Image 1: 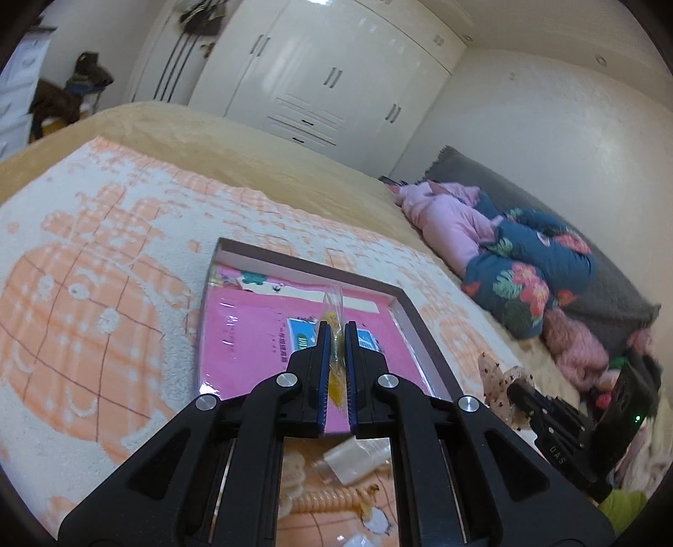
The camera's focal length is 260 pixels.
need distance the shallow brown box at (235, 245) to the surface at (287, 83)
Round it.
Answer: 8 ft.
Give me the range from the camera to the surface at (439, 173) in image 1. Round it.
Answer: 7 ft.
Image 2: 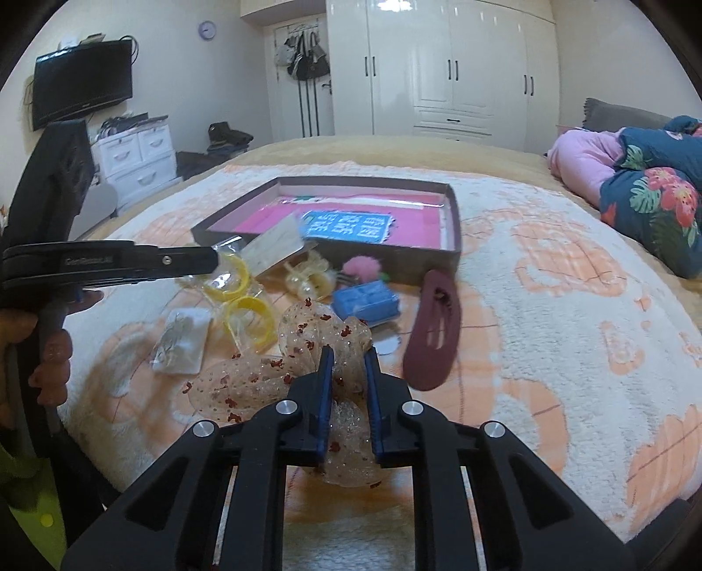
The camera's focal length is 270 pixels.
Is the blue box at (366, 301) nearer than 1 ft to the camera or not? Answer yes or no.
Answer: Yes.
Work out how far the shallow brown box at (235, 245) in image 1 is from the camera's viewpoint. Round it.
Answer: 1 ft.
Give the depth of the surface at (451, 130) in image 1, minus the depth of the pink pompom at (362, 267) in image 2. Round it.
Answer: 7 ft.
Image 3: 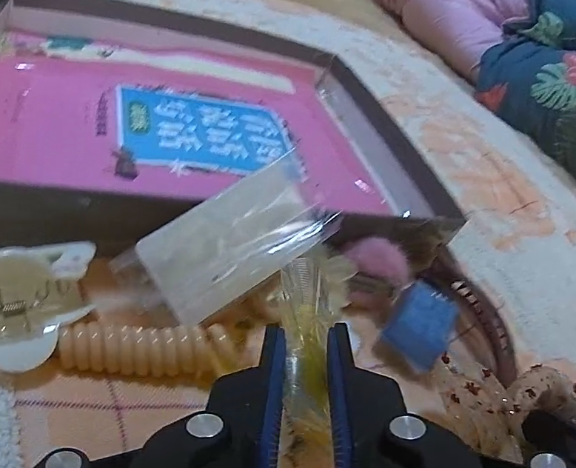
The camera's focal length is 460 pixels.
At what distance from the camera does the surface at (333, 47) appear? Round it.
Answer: 2 ft.
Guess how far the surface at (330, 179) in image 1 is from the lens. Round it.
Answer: 4 ft.
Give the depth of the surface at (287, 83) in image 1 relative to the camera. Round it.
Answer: 6 ft.
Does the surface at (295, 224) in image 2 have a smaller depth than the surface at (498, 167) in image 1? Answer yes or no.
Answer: Yes.
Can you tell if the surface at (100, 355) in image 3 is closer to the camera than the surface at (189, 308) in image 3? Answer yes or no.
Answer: Yes.
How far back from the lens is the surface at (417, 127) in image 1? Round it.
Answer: 9 ft.
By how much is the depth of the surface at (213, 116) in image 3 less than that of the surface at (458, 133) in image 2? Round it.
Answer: 6 ft.
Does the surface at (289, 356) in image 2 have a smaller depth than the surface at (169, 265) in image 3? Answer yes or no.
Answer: Yes.
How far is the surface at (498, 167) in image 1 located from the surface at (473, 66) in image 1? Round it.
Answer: 5 ft.
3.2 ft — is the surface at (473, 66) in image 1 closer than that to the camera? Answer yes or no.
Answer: No.
